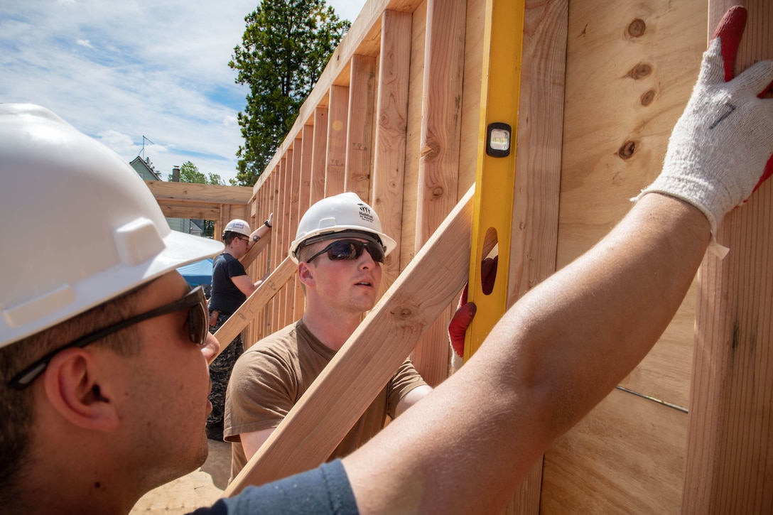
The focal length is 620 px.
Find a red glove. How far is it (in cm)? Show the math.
Location: (470, 307)
Edges: (451, 347), (494, 256)
Apparent size = √((494 - 451)² + (347 - 256)²) = 101 px
True size ≈ 16.4 cm
Depth = focal length · true size / apparent size = 620 · 16.4 / 101 = 100.7 cm
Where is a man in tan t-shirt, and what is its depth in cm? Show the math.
Location: (321, 329)
Edges: (235, 476), (365, 204)
Apparent size = √((365 - 235)² + (476 - 204)²) = 301 px
True size ≈ 79.2 cm
Depth = focal length · true size / apparent size = 620 · 79.2 / 301 = 163.1 cm
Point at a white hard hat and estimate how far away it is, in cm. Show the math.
Location: (339, 221)
Edges: (298, 226), (380, 220)
Apparent size = √((380 - 298)² + (226 - 220)²) = 82 px
True size ≈ 23.0 cm
Depth = focal length · true size / apparent size = 620 · 23.0 / 82 = 173.9 cm
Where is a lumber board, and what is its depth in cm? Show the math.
Location: (366, 357)
Edges: (234, 494), (472, 188)
Apparent size = √((472 - 234)² + (494 - 188)²) = 388 px
True size ≈ 61.5 cm
Depth = focal length · true size / apparent size = 620 · 61.5 / 388 = 98.3 cm
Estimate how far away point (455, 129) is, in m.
1.457
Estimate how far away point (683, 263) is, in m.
0.716
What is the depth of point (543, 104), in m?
1.091
